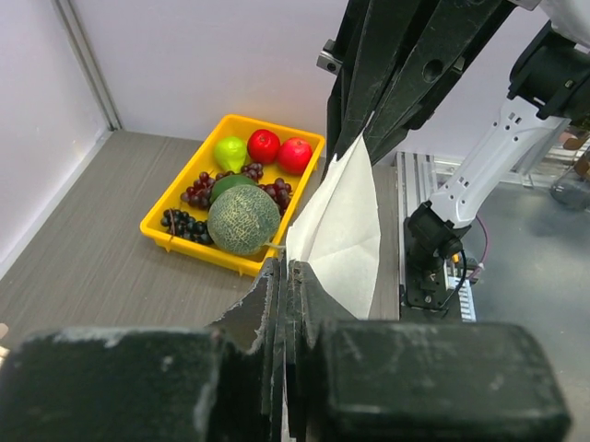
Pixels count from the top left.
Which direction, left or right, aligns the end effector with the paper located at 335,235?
right

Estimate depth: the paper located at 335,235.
approximately 173 millimeters

